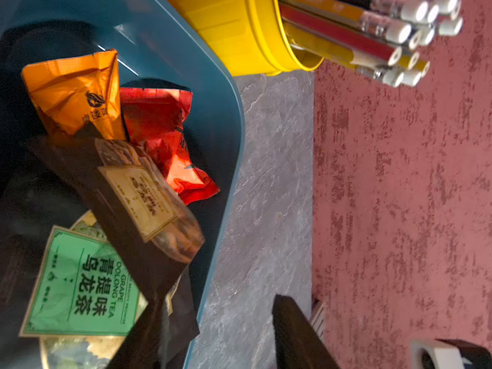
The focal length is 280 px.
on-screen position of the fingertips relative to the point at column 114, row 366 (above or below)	above
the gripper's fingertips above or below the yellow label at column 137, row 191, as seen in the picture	below
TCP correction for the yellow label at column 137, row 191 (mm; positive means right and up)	[-40, 14]
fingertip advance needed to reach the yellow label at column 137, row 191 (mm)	49
